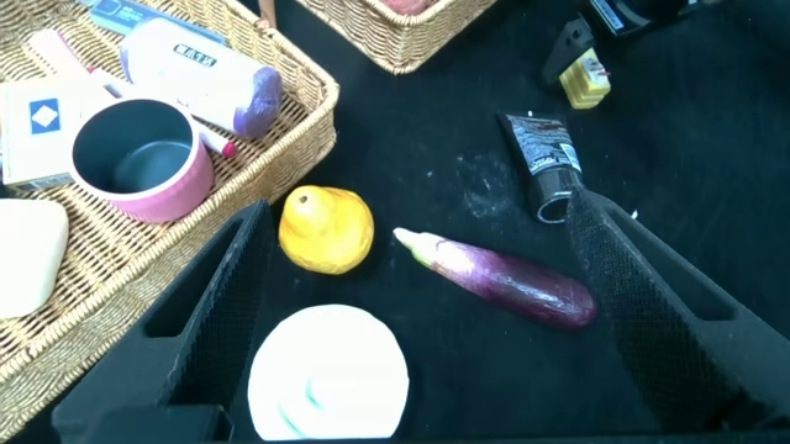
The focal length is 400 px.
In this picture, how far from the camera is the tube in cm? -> 35.7
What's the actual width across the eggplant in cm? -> 3.7
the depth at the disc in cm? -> 28.0
